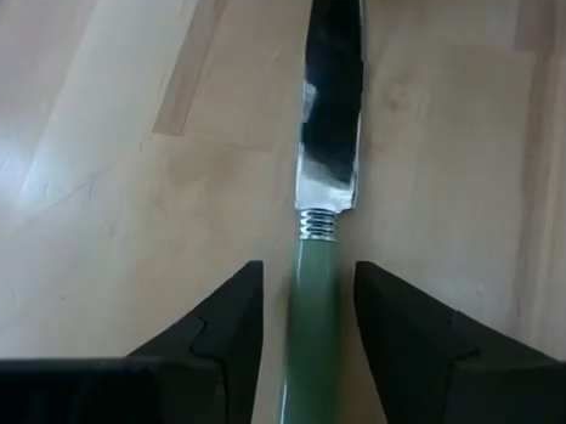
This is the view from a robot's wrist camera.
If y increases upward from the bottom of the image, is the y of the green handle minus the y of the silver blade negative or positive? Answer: negative
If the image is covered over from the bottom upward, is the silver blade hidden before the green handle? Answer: no
